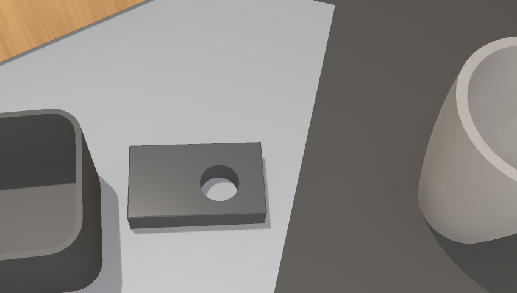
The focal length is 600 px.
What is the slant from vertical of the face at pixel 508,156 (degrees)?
12 deg

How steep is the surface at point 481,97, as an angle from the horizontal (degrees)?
83 deg

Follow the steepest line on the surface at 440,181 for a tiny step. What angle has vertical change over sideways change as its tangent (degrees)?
81 deg

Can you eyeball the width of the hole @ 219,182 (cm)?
2 cm

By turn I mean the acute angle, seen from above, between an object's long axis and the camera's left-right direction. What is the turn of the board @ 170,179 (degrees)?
4 deg

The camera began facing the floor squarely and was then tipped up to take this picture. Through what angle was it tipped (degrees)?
29 deg

